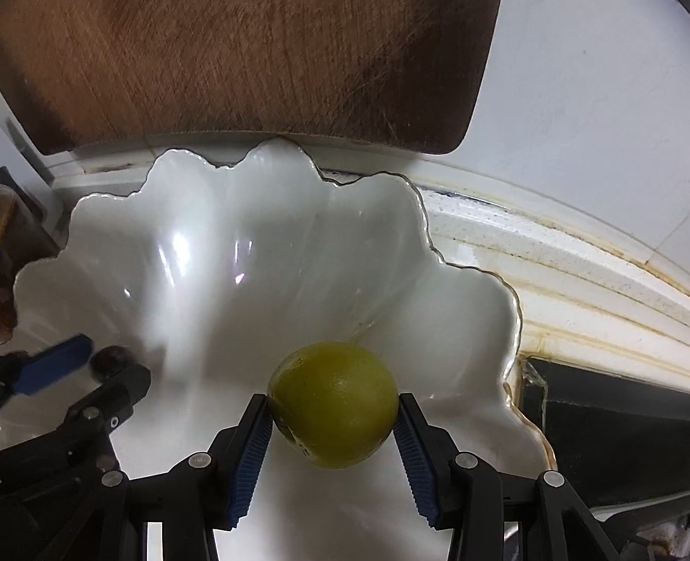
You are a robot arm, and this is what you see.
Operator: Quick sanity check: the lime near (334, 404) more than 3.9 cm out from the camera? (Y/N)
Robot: Y
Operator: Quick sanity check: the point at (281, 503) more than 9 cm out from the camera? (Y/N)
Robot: Y
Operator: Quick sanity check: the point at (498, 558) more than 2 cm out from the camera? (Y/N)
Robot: Y
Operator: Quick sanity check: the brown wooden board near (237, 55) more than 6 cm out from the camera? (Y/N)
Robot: Y
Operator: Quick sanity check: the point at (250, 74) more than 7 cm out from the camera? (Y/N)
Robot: Y
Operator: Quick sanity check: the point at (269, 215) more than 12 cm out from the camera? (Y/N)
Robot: Y
